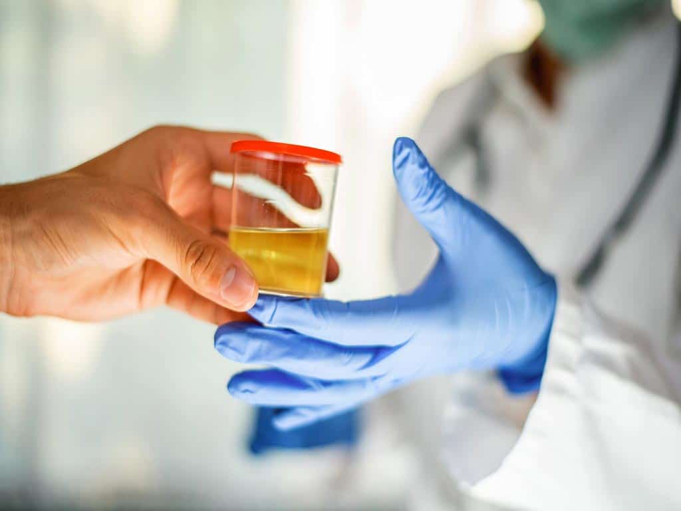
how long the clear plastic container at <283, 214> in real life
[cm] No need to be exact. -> 7 centimetres.
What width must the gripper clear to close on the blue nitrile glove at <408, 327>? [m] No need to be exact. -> 0.12 metres.
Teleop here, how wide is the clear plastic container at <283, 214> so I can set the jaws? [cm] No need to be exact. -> 5 centimetres.
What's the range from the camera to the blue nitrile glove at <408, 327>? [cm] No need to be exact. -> 40 centimetres.
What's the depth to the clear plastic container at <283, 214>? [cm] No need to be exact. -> 38 centimetres.
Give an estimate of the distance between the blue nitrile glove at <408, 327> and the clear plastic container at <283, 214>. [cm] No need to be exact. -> 8 centimetres.
